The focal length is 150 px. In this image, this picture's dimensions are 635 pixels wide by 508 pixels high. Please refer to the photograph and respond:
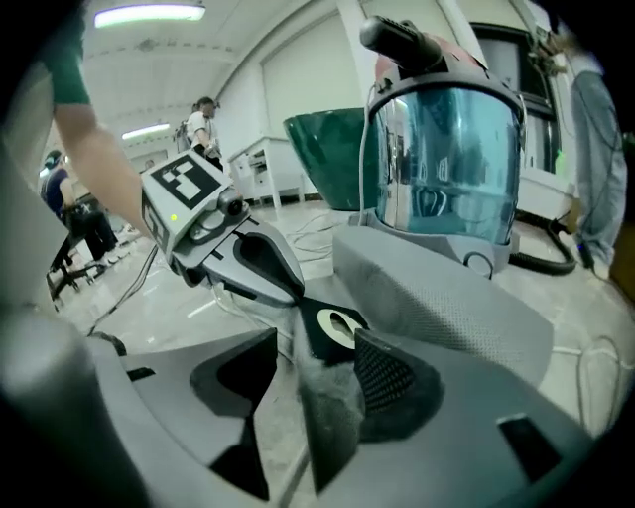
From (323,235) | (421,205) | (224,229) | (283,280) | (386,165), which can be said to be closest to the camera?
(224,229)

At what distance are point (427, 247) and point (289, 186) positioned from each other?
1.73 metres

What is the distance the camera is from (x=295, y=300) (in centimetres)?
14.8

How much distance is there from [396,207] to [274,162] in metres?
1.59

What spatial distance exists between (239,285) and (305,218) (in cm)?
76.3

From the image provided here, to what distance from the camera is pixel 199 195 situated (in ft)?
0.36

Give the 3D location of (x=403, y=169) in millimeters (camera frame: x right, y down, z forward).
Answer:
(135, -136, 195)

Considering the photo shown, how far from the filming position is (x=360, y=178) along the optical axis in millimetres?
270

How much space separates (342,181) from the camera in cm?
81.3

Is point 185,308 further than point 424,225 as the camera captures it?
Yes

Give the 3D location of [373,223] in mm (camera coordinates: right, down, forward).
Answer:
(126, -73, 315)

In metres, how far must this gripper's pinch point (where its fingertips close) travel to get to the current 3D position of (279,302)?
0.05

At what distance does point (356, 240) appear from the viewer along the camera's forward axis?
22.0 cm

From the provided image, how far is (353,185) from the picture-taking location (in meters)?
0.80

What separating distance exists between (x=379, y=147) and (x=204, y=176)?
281mm

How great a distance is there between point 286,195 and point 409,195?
6.756 ft

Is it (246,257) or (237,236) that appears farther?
(246,257)

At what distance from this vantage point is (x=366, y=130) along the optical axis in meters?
0.22

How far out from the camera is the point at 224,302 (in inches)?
10.10

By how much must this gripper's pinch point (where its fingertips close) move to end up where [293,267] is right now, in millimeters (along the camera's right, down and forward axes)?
(-20, -41, 62)

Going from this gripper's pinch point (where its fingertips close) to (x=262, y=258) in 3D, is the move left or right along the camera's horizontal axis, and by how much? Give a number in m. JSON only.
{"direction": "left", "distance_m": 0.061}

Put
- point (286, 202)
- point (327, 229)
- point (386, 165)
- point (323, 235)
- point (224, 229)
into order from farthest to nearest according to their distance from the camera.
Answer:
point (286, 202) → point (327, 229) → point (323, 235) → point (386, 165) → point (224, 229)

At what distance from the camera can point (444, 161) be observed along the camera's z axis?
145mm

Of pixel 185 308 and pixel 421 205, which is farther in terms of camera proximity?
pixel 185 308

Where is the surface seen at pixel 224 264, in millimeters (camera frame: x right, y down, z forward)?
(-85, 7, 127)

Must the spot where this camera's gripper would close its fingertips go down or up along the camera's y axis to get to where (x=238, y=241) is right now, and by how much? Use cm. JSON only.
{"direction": "up", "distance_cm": 6.9}

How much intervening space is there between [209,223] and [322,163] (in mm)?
856
